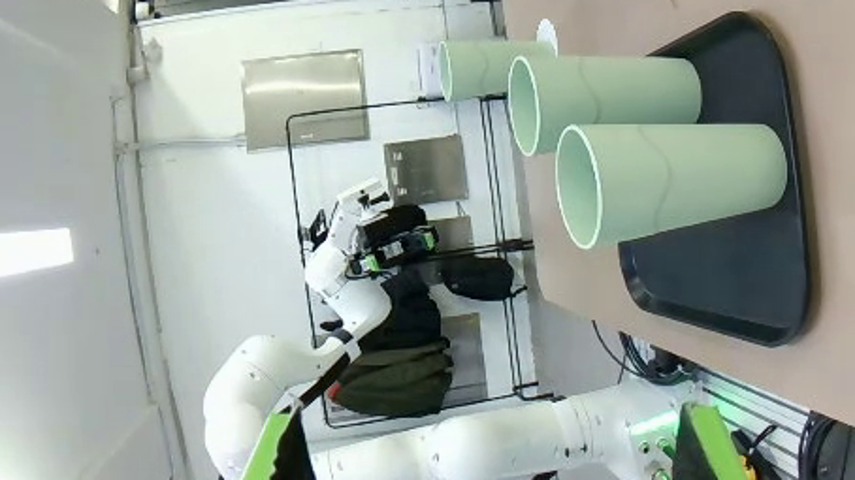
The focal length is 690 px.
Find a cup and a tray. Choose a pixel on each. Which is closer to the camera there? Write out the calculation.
Cup: at (631, 181), depth ≈ 43.5 cm
Tray: at (731, 275), depth ≈ 57.4 cm
Depths: 43.5 < 57.4
Closer to the camera: cup
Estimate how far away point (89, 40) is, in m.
3.103
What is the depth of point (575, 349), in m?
3.640
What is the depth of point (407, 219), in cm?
113.3
